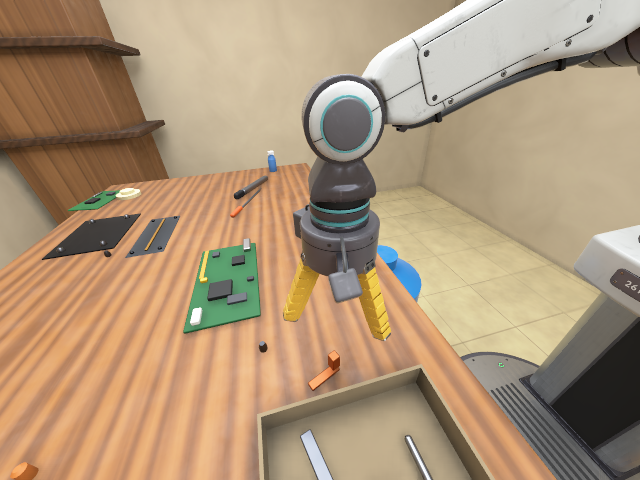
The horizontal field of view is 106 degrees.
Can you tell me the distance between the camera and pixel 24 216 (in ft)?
5.333

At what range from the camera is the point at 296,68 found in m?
2.180

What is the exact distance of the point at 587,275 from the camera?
439mm

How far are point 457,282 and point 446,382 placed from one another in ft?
4.854

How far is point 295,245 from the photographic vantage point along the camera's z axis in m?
0.766

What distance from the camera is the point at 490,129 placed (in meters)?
2.107

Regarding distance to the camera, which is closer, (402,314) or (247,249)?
(402,314)

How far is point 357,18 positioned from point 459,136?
142.8 centimetres

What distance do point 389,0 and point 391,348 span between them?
283.7 centimetres

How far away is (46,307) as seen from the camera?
0.588 metres

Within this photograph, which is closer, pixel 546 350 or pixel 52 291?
pixel 52 291

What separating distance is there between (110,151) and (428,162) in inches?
119.89

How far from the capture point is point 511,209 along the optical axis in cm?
205.0

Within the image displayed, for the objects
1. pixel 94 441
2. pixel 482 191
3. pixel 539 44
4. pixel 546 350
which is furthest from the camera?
pixel 482 191

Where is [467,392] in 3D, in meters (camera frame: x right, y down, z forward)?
(0.239, 0.247, 0.393)

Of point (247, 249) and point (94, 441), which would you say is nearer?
point (94, 441)

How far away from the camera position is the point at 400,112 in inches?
7.60

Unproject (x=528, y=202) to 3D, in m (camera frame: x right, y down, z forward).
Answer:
(1.638, -0.295, 1.908)

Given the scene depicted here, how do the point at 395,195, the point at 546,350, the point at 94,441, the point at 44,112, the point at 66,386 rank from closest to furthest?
the point at 94,441 < the point at 66,386 < the point at 546,350 < the point at 44,112 < the point at 395,195

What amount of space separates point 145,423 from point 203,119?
2418mm

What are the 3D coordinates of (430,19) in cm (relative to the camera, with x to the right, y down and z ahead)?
(102.1, -203.8, 224.6)

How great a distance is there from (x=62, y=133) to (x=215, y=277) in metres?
1.779

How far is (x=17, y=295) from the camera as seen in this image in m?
0.628
